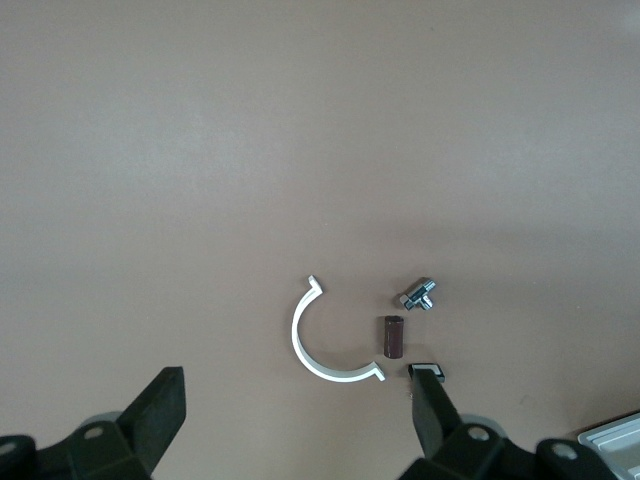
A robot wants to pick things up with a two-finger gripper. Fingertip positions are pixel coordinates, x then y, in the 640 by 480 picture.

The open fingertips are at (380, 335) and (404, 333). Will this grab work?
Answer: Yes

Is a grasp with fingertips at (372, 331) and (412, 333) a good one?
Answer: Yes

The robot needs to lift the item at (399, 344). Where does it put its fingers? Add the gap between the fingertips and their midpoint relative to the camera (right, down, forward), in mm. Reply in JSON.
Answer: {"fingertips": [[377, 335], [407, 335]], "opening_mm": 47, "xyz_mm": [110, 145, 616]}

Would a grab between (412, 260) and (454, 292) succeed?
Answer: No

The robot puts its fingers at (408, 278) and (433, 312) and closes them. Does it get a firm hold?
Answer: Yes

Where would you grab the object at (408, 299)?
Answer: [[409, 282], [429, 310]]

